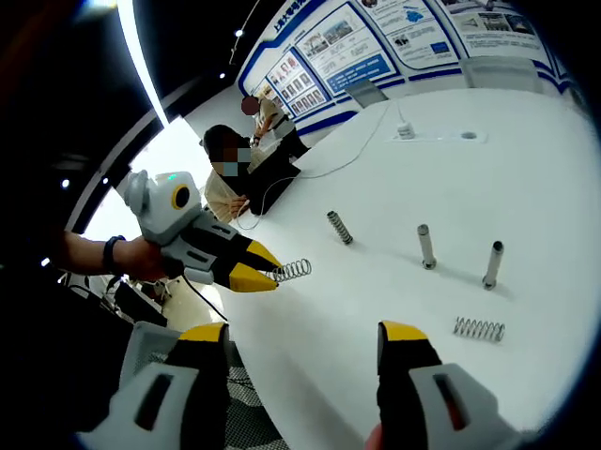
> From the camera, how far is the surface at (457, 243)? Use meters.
0.177
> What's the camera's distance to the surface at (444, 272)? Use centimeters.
16.8
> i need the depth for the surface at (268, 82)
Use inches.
116.5
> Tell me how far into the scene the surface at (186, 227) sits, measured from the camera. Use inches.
7.9
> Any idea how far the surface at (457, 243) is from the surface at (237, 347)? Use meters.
0.337
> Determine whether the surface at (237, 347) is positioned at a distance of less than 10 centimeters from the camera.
no
